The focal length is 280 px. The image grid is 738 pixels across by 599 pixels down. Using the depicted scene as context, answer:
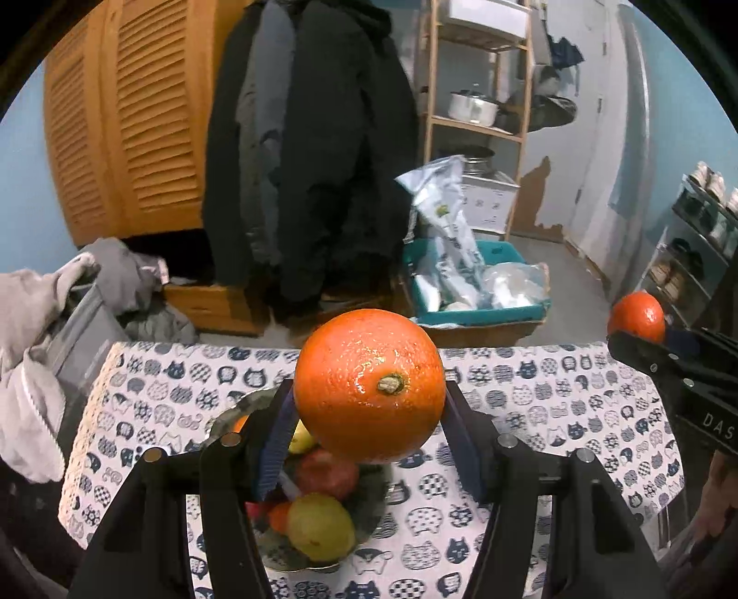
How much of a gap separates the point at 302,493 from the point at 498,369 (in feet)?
1.15

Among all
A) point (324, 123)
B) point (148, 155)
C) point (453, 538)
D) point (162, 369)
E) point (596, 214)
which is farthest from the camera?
point (596, 214)

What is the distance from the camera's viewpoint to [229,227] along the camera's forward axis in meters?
0.55

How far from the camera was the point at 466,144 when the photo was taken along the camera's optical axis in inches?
33.92

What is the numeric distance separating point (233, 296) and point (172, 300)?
25.4 centimetres

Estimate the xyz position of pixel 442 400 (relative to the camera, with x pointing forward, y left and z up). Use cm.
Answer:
(9.8, -2.8, -3.3)

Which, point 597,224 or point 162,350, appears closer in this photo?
point 162,350

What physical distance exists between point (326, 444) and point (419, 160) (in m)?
0.77

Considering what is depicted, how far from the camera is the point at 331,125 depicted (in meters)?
0.43

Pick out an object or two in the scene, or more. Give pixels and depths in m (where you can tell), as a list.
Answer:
- fruit bowl (369, 529): 0.235 m
- yellow pear (320, 525): 0.201 m
- cat-print tablecloth (530, 401): 0.398 m
- red apple (325, 474): 0.261 m
- pot (475, 106): 0.586 m
- shoe rack (692, 240)

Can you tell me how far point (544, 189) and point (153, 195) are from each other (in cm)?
196.8

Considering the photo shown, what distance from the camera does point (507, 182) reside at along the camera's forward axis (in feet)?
2.33

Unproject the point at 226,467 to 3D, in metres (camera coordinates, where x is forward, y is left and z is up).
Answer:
(0.061, 0.038, -0.043)

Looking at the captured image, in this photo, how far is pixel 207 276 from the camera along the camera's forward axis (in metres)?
0.82

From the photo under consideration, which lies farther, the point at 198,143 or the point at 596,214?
the point at 596,214

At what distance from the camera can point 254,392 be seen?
0.36 meters

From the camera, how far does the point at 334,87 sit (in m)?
0.40

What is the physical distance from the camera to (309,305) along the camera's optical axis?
0.88 meters
